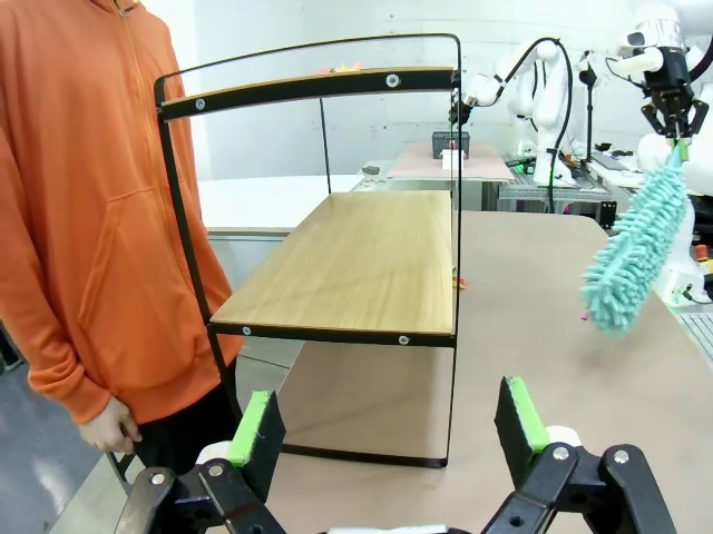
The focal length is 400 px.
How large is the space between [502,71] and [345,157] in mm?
2106

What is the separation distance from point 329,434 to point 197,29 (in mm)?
1957

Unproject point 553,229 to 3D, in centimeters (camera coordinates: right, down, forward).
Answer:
(46.9, -10.5, 88.6)

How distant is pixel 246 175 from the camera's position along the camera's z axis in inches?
88.53

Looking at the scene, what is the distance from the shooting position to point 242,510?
0.08 metres

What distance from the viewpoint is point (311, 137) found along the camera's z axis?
326.3 centimetres

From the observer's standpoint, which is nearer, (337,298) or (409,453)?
(337,298)

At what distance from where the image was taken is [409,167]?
2.04 metres

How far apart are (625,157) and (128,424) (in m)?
2.80

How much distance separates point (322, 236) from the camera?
1.579 feet

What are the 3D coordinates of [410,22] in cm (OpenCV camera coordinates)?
(44.4, -209.7, 289.9)

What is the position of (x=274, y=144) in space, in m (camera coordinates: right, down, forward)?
(-0.557, -0.872, 2.584)

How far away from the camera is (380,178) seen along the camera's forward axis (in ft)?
7.76

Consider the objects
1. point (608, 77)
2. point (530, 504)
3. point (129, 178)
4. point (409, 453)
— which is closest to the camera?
point (530, 504)

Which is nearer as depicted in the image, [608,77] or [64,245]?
[64,245]

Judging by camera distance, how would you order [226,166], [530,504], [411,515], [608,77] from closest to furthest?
1. [530,504]
2. [411,515]
3. [226,166]
4. [608,77]

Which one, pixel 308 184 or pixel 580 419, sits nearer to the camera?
pixel 580 419

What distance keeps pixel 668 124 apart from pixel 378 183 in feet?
6.01

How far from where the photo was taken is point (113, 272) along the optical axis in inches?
17.17

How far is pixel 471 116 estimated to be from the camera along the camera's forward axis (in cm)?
297.7

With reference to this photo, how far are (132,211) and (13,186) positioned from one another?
16.0 centimetres

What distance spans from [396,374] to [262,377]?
140.7 cm

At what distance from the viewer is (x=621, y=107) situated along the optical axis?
2.80m
